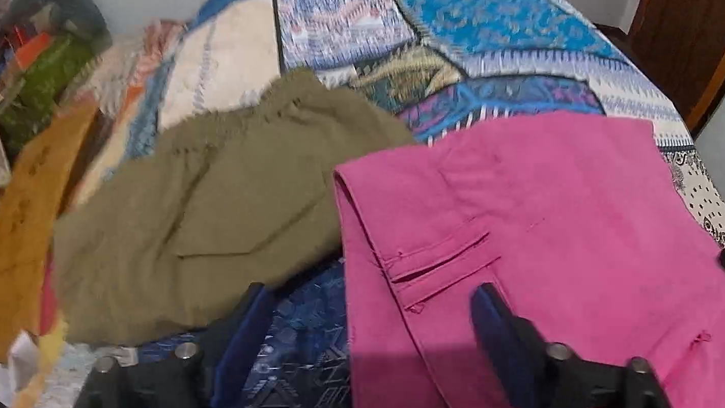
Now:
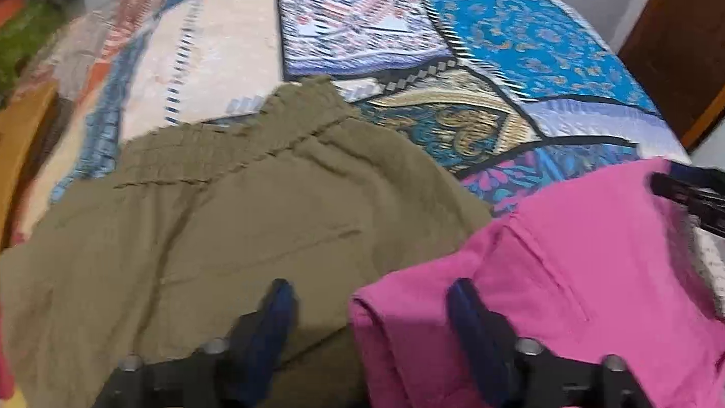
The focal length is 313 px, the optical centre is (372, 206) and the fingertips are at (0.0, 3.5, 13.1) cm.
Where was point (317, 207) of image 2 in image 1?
[292, 146]
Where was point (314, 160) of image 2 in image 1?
[292, 118]
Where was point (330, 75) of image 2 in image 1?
[318, 68]
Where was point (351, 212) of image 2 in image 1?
[314, 145]
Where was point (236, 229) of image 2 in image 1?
[237, 168]
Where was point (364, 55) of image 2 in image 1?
[346, 49]
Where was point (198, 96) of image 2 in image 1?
[217, 95]
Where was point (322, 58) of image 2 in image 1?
[311, 56]
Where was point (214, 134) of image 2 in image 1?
[227, 114]
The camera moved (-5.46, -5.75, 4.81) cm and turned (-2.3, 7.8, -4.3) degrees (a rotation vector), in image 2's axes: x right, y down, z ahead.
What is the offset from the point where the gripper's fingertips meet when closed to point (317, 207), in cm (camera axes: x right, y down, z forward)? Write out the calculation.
In image 1: (292, 146)
Lens distortion: small
With the camera's turn undone = (292, 146) rotated by (2.3, -7.8, 4.3) degrees = (249, 122)
Disparity in y = 122 − 207 = -85 px
Pixels from centre = 122 − 206 = -84 px
Depth = (focal length × move down − pixels from centre × move ahead) ÷ disparity = (313 × (-5.75) − (-84) × 4.81) ÷ (-85) = (-1799.75 − (-404.04)) ÷ (-85) = -1395.71 ÷ (-85) = 16.4 cm
Right of the camera = (x − centre x) × depth ÷ focal length = (317 − 372) × 16.4 ÷ 313 = -2.9 cm
Down from the camera = (y − centre y) × depth ÷ focal length = (207 − 206) × 16.4 ÷ 313 = 0.1 cm
Offset = (right, down, depth) − fingertips = (-2.9, 0.1, 16.4) − (0.0, 3.5, 13.1) = (-2.9, -3.4, 3.3) cm
Is that point where the fingertips would close? no
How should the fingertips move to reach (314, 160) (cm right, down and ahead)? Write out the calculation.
In image 1: (292, 118)
Lens distortion: too large to triangulate
Depth ≈ 17.0 cm
Right of the camera = (x − centre x) × depth ÷ focal length = (314 − 372) × 17.0 ÷ 313 = -3.2 cm
Down from the camera = (y − centre y) × depth ÷ focal length = (160 − 206) × 17.0 ÷ 313 = -2.5 cm
Offset = (right, down, depth) − fingertips = (-3.2, -2.5, 17.0) − (0.0, 3.5, 13.1) = (-3.2, -6.0, 3.9) cm
Is that point where the fingertips would close? no
